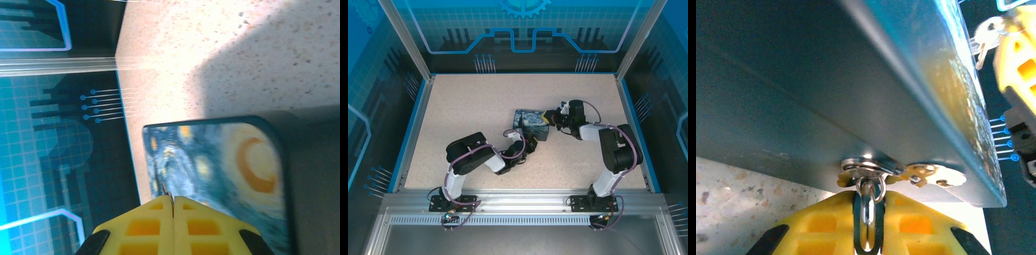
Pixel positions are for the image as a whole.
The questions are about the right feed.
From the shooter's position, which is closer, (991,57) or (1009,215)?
(1009,215)

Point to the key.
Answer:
(984, 36)

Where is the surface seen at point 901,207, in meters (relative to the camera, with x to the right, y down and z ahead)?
(0.013, 0.029, 0.074)

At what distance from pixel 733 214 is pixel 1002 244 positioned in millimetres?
630

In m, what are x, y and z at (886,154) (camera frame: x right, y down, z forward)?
(0.006, 0.008, 0.061)

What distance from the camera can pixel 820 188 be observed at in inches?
3.87

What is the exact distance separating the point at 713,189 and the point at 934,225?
7.1 cm

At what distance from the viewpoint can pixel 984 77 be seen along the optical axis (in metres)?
0.639

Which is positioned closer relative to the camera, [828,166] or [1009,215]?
[828,166]

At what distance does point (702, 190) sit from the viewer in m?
0.064

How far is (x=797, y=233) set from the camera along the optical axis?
0.059m

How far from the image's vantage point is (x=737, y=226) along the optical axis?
70 millimetres

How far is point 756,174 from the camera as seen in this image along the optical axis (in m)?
0.079

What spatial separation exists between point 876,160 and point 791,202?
0.155ft

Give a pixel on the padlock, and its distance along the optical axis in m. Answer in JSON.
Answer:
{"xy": [867, 210], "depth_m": 0.067}

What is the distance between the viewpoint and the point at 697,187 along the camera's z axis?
0.063 metres

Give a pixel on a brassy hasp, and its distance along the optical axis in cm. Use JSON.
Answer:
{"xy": [924, 173], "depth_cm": 6.7}

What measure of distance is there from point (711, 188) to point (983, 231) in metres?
0.527

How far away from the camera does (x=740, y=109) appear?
0.144ft

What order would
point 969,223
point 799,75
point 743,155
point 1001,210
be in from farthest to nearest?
point 1001,210
point 969,223
point 743,155
point 799,75
